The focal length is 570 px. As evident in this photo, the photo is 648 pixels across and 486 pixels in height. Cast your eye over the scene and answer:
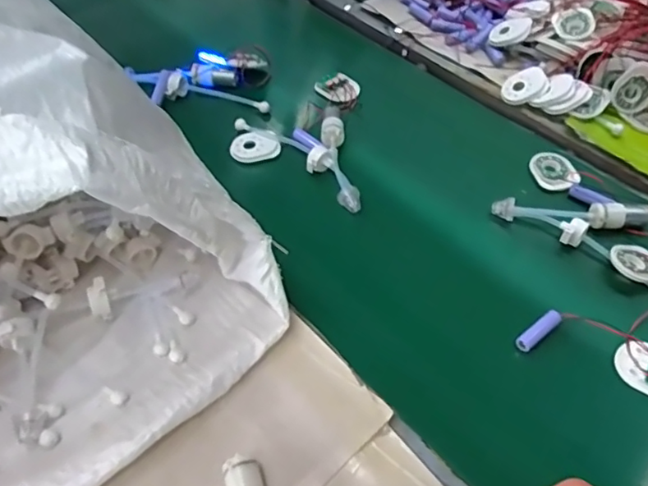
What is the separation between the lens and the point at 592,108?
703mm

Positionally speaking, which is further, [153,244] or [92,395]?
[153,244]

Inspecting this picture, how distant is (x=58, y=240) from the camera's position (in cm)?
54.3

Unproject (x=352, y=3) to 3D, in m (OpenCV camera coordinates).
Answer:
(0.048, -0.383, 0.919)

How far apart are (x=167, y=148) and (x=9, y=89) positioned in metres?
0.143

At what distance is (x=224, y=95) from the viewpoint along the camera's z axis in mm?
769

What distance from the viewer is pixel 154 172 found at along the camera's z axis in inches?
16.62

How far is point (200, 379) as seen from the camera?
1.566 ft

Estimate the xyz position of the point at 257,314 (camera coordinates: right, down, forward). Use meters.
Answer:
(-0.061, 0.067, 0.533)

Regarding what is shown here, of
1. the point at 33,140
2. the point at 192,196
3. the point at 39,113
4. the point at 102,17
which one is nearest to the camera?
the point at 33,140

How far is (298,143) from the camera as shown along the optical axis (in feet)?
2.273

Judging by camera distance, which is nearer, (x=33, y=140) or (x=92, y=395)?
(x=33, y=140)

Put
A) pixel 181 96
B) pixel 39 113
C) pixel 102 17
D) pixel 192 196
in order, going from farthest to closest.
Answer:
pixel 102 17
pixel 181 96
pixel 192 196
pixel 39 113

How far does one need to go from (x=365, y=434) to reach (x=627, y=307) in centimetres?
30.1

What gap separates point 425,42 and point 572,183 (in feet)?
1.083

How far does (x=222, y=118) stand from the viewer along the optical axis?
2.438ft

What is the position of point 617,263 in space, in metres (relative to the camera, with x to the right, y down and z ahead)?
(0.291, 0.020, 0.554)

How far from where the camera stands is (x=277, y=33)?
1.118 metres

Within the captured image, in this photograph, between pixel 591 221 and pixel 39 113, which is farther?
pixel 591 221

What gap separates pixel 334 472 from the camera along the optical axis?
43.8cm

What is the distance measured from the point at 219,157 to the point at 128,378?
293mm

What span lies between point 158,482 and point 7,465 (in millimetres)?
125

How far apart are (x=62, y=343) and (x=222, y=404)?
0.532 feet
